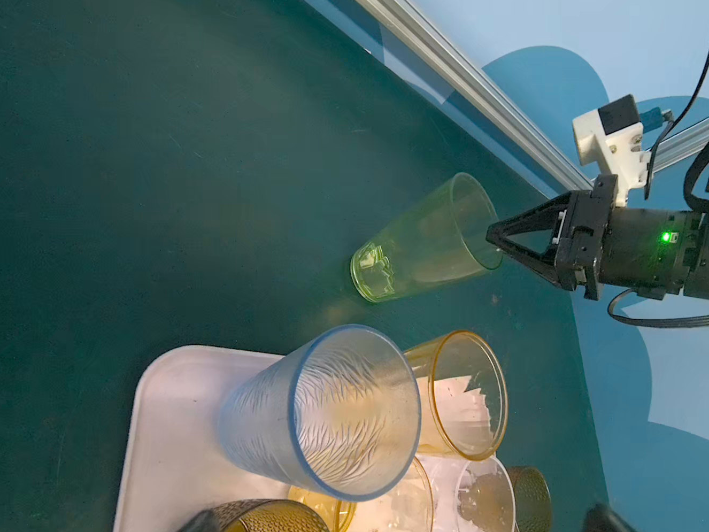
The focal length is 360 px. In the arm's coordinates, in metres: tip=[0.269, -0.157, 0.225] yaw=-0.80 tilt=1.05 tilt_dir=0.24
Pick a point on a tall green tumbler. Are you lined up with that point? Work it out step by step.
Tall green tumbler: at (431, 249)
Spot straight below the gripper: (188, 492)
Error right in the image ≈ 0.127 m
Error up in the image ≈ 0.175 m
Image right, in the arm's axes = (cos(yaw), sin(yaw)) = (cos(-0.80), sin(-0.80)) = (0.697, -0.717)
Image up, in the arm's axes = (-sin(yaw), cos(yaw)) = (0.717, 0.697)
Move = error right × image right + error up × image up = 0.127 × (0.697, -0.717) + 0.175 × (0.717, 0.697) = (0.214, 0.031) m
Target = tip + move = (0.269, -0.157) + (0.214, 0.031) = (0.483, -0.126) m
Distance to move = √(0.214² + 0.031²) = 0.216 m
Lined up (within 0.02 m)? 0.216 ≥ 0.02, so no
